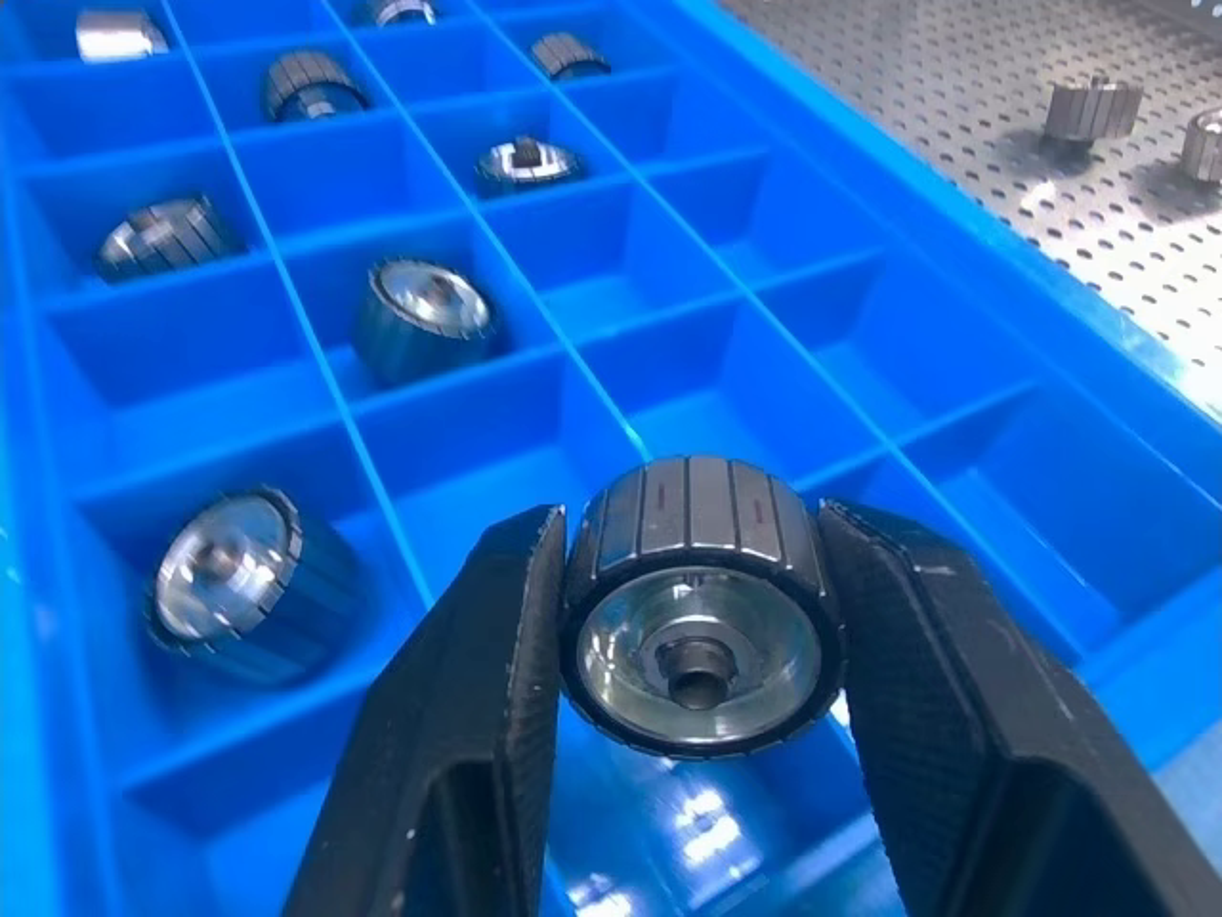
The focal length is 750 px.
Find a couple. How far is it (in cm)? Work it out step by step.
Position in the image: (1083, 106)
Edge pixels: (1051, 102), (1132, 124)
Apparent size = √((1132 − 1051)² + (124 − 102)²) = 84 px
Physical size ≈ 3.7 cm
Depth = focal length × physical size / apparent size = 750 × 3.7 / 84 = 33.0 cm
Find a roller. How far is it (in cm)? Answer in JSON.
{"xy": [701, 637], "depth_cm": 8.5}
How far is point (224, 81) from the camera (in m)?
0.24
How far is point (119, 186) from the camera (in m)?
0.20
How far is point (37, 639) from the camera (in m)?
0.10
